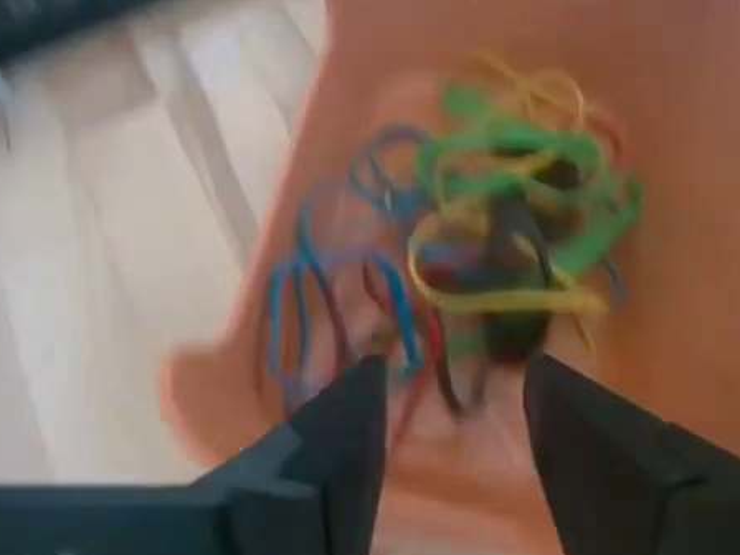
Measured sideways from the fingers, the position of the bin located at (696, 246) is 8.1cm right.
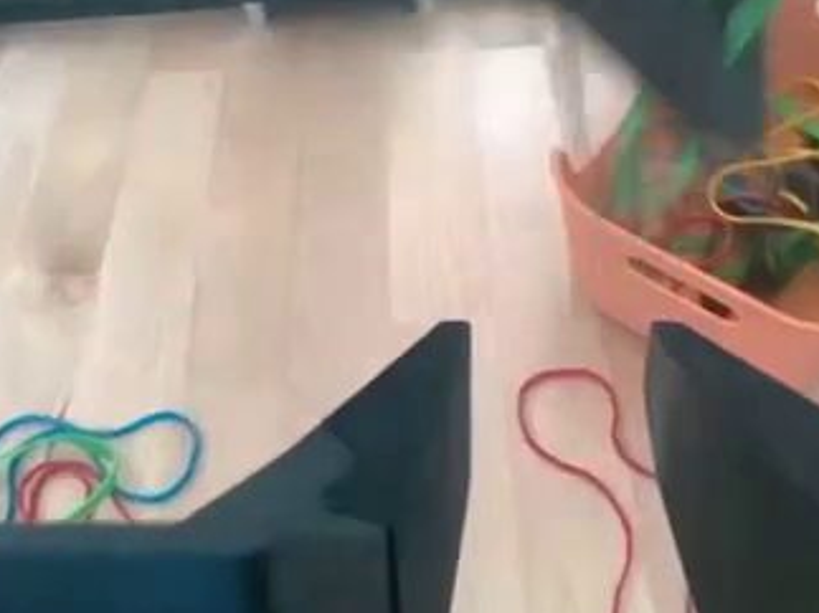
Measured sideways from the fingers, the position of the orange bin located at (784, 170) is 13.6cm right.
